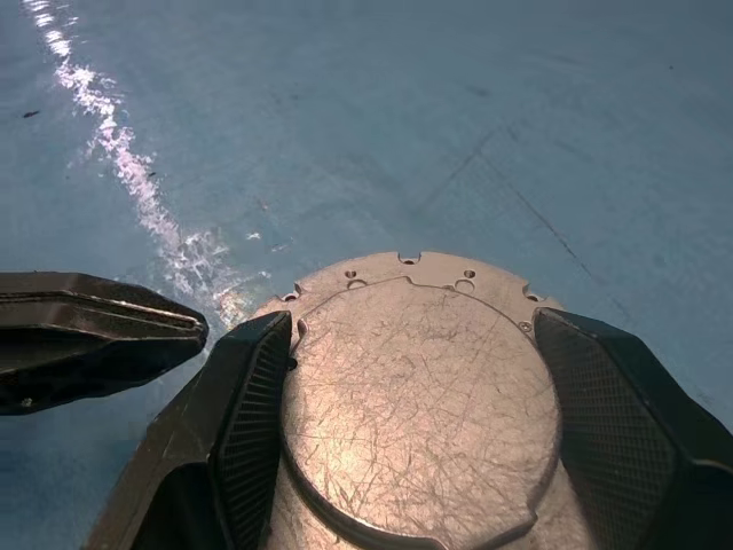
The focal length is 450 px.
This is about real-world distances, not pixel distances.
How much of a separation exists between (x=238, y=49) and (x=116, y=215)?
0.160 meters

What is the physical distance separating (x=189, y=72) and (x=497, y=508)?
0.995 feet

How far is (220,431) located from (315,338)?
40 millimetres

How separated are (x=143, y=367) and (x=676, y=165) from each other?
24.0 centimetres

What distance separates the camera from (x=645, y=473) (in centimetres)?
6.4

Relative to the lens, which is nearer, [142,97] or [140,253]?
[140,253]

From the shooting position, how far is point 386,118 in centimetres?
24.7

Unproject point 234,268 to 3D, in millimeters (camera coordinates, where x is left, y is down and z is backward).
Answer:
(52, -3, -186)

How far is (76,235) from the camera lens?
0.203 meters

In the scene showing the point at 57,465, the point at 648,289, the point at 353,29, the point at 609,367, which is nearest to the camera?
the point at 609,367

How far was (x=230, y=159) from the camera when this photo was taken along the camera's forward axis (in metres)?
0.231

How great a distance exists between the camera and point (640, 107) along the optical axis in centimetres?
24.4

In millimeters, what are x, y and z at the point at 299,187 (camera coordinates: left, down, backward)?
(30, -43, -216)

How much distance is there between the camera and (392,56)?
28.8cm

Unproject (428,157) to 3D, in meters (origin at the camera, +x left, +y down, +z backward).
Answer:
(-0.033, -0.060, -0.225)

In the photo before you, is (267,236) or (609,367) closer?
(609,367)

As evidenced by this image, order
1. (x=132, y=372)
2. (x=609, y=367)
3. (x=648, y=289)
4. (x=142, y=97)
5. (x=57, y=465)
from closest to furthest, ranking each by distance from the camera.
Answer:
1. (x=609, y=367)
2. (x=132, y=372)
3. (x=57, y=465)
4. (x=648, y=289)
5. (x=142, y=97)

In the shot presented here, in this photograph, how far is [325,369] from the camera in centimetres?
9.5

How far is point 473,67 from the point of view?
27.7 cm

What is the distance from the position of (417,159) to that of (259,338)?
163 millimetres

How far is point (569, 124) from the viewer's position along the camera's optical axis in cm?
23.8

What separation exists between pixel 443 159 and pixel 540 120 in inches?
2.45

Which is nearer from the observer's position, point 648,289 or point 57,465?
point 57,465
